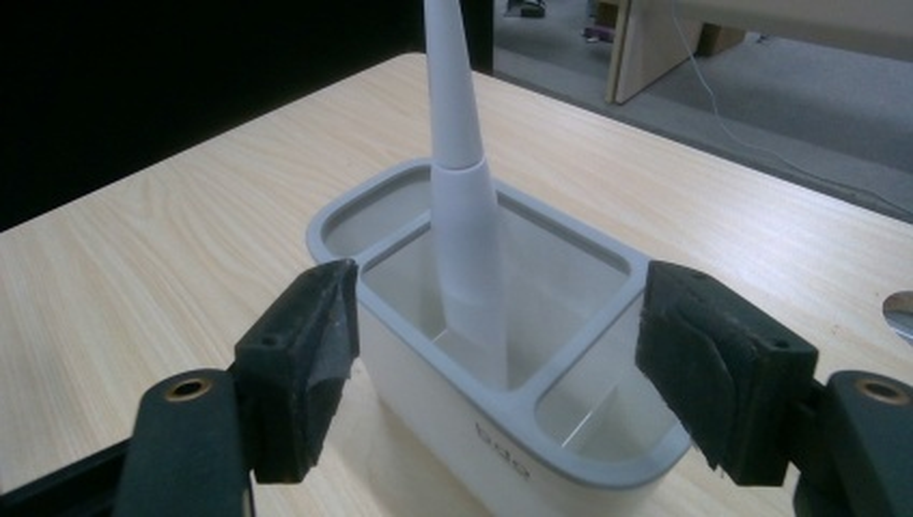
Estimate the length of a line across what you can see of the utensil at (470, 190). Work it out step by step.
Actual span ≈ 1.9 cm
Edges: (431, 194), (493, 189)
Span in the image = √((493 - 431)² + (194 - 189)²) = 62 px
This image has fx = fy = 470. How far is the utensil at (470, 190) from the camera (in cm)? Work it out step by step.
Distance from the camera = focal length × actual span / span in the image = 470 × 1.9 / 62 = 14.4 cm
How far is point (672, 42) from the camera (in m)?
1.760
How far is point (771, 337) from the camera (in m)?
0.068
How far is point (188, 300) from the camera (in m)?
0.308
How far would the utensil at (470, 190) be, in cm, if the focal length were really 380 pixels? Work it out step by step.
Distance from the camera = focal length × actual span / span in the image = 380 × 1.9 / 62 = 11.6 cm
